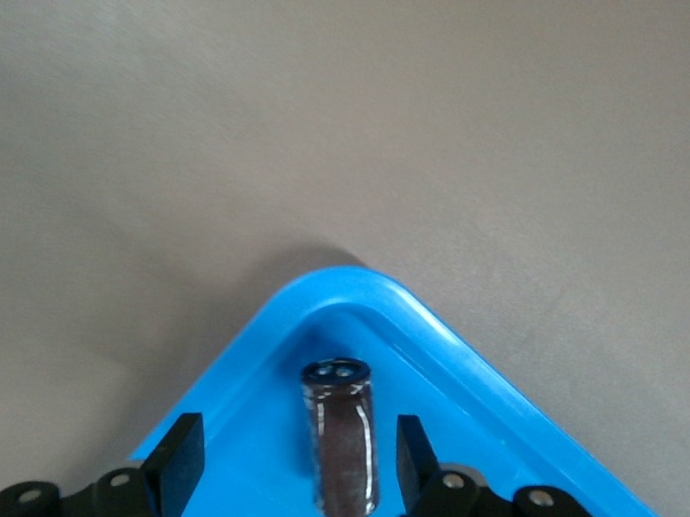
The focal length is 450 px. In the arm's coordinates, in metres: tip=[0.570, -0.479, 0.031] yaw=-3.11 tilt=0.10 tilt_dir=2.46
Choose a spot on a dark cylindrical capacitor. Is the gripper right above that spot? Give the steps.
Dark cylindrical capacitor: at (340, 447)
Spot straight below the gripper: (297, 407)
Offset right in the image ≈ 0.016 m
Offset up in the image ≈ -0.003 m
Image right, in the arm's axes = (cos(yaw), sin(yaw)) = (cos(-3.11), sin(-3.11)) = (-1.000, -0.032)
Image up, in the arm's axes = (-sin(yaw), cos(yaw)) = (0.032, -1.000)
Move = offset right * image right + offset up * image up = 0.016 * (-1.000, -0.032) + (-0.003) * (0.032, -1.000) = (-0.016, 0.002) m
Target = tip + move = (0.570, -0.479) + (-0.016, 0.002) = (0.554, -0.477) m
Distance to move = sqrt((-0.016)^2 + 0.002^2) = 0.016 m
Lined up (within 0.02 m)? 0.016 < 0.02, so yes
